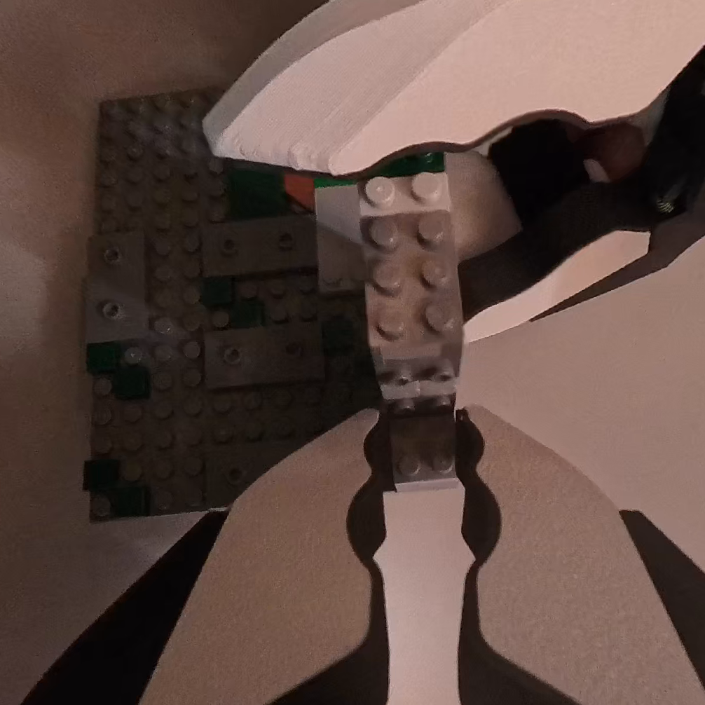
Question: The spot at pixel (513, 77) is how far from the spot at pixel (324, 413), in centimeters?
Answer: 8.9 centimeters.

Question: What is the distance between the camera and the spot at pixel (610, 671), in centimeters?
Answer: 5.9 centimeters.

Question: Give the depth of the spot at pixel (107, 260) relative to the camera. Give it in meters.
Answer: 0.180 meters.

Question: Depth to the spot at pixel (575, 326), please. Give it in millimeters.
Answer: 275 millimeters.

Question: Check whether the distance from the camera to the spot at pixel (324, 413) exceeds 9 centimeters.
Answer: Yes.

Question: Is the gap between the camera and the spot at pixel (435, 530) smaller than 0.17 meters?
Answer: No.

